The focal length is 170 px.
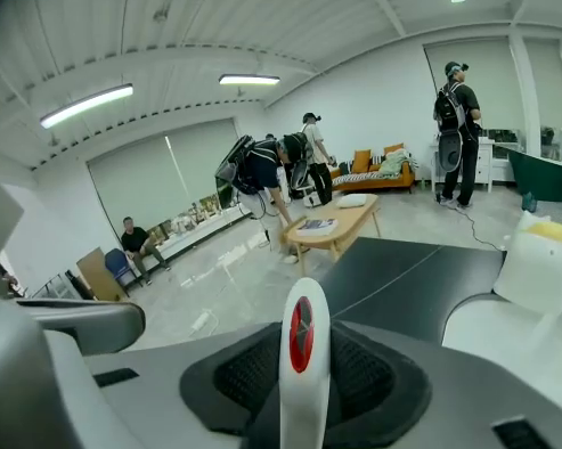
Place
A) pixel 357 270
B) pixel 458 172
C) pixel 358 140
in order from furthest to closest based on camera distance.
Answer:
pixel 358 140
pixel 458 172
pixel 357 270

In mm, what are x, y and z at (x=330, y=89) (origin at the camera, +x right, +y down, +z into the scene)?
(960, -2968, 3144)

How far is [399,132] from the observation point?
2.57m

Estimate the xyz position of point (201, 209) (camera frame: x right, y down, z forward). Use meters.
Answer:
(-1.894, -0.376, 3.997)

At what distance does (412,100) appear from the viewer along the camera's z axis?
7.116 ft

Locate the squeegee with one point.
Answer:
[301,399]

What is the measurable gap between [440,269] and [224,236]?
3.71 metres

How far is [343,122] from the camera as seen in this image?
10.758 ft

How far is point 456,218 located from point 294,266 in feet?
6.32

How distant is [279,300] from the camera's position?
1.32m

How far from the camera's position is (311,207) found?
3.33 m

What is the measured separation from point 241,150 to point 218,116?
349.9cm

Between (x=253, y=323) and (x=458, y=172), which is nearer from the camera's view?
(x=253, y=323)

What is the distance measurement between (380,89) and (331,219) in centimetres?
318.7

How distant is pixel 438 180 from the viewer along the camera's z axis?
7.055ft

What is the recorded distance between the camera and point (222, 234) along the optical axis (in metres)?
3.77

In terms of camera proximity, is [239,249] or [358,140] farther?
[358,140]

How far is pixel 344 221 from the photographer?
1.19 metres
